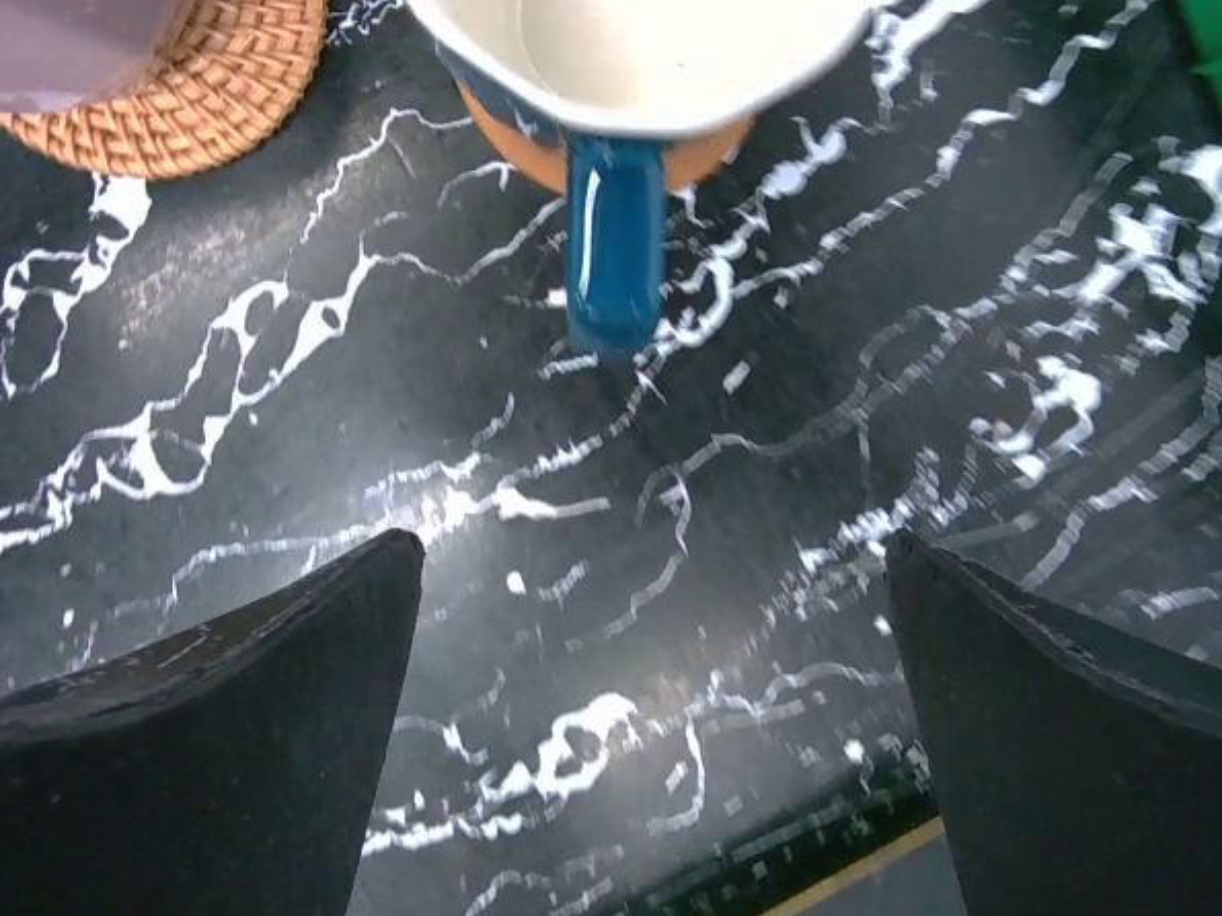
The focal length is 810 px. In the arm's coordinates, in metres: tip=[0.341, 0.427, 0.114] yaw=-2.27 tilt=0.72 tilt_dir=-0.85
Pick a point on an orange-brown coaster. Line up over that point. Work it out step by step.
Orange-brown coaster: pixel (239, 62)
Going straight down, the gripper lands at: (614, 458)
Error right in the picture ≈ -0.098 m
Error up in the picture ≈ 0.110 m
Picture right, in the arm's axes = (cos(yaw), sin(yaw)) = (cos(-2.27), sin(-2.27)) = (-0.644, -0.765)
Picture up, in the arm's axes = (-sin(yaw), cos(yaw)) = (0.765, -0.644)
Move = error right * picture right + error up * picture up = -0.098 * (-0.644, -0.765) + 0.110 * (0.765, -0.644) = (0.147, 0.004) m
Goal = tip + move = (0.341, 0.427) + (0.147, 0.004) = (0.488, 0.431) m
Length of the move = sqrt(0.147^2 + 0.004^2) = 0.147 m
Lined up before the move (within 0.02 m)? 0.147 >= 0.02, so no
